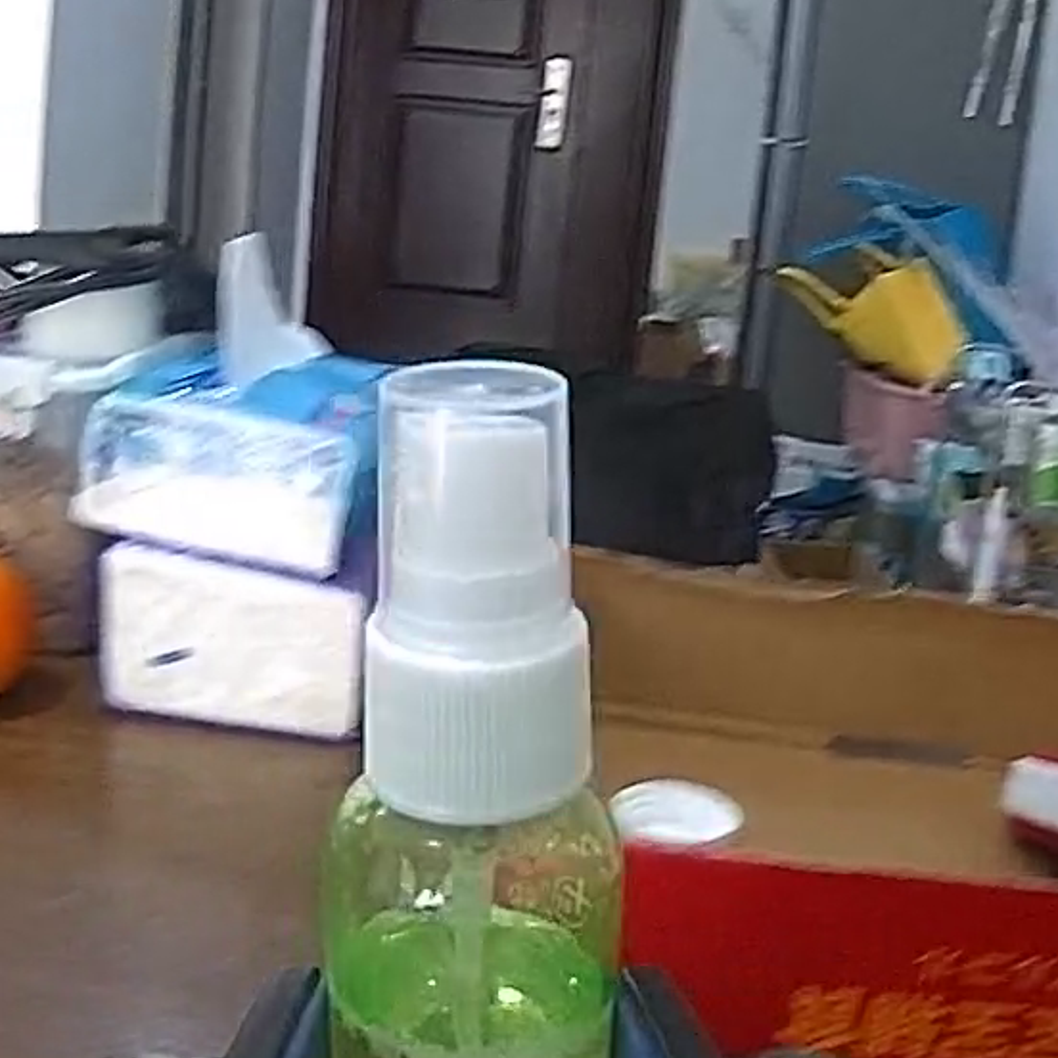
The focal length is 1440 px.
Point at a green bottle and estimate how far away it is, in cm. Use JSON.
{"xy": [478, 855], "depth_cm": 13.0}
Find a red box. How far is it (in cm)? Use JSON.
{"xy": [871, 915], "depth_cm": 34.2}
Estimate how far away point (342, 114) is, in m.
4.638
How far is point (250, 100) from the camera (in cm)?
392.1
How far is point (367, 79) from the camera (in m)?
4.591
